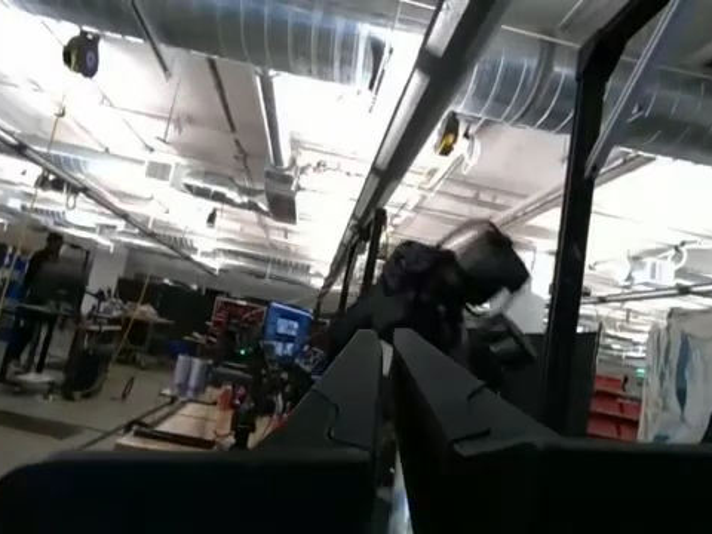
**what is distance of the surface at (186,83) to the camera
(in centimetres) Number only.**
363.5

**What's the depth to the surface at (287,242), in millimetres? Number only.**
5606

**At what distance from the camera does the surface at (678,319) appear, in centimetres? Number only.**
241.5

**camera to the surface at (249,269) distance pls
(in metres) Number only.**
5.610

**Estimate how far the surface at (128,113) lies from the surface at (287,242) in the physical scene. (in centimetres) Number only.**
214.9

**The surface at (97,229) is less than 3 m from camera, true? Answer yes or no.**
No.

